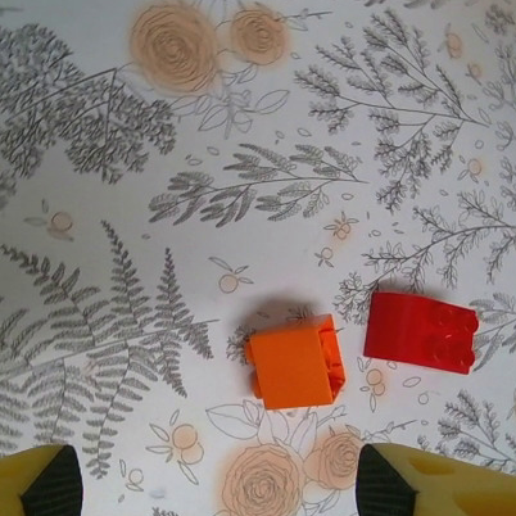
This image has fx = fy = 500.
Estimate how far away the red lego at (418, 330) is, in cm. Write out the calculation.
True span ≈ 5.1 cm
Edge pixels: (368, 321), (473, 340)
Apparent span = √((473 − 368)² + (340 − 321)²) = 107 px
Depth = focal length × true span ÷ apparent span = 500 × 5.1 ÷ 107 = 23.8 cm
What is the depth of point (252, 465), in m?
0.22
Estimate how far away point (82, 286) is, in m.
0.20
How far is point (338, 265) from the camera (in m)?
0.24
